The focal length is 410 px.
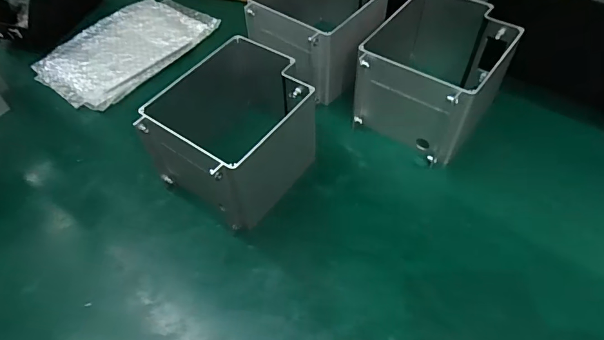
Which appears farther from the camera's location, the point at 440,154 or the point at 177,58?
the point at 177,58

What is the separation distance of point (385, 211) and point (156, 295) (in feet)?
0.816

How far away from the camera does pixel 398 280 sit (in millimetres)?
391

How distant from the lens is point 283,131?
39.9cm

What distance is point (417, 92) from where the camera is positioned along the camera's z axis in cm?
42.8

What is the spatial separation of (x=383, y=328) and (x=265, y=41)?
367 mm

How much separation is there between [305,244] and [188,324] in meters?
0.136

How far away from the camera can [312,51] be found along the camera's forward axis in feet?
1.663

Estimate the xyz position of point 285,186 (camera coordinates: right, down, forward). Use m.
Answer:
(-0.019, 0.019, 0.451)

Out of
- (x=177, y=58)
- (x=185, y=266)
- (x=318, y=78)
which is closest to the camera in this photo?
(x=185, y=266)

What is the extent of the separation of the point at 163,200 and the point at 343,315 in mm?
237

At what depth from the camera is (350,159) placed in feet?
1.590

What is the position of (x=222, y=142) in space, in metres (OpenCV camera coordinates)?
(-0.097, -0.033, 0.500)

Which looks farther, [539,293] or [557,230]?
[557,230]

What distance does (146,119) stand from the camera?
0.399 m

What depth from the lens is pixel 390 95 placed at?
457 millimetres

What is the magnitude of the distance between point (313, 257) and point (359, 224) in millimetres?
60

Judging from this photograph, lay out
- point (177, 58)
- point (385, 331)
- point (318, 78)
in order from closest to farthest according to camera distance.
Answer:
1. point (385, 331)
2. point (318, 78)
3. point (177, 58)

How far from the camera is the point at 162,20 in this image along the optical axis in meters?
0.647

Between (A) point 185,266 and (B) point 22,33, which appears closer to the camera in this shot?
(A) point 185,266

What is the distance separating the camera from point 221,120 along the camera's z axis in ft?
1.642

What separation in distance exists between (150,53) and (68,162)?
201 mm

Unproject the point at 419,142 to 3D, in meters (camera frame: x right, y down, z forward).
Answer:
(0.132, -0.030, 0.478)
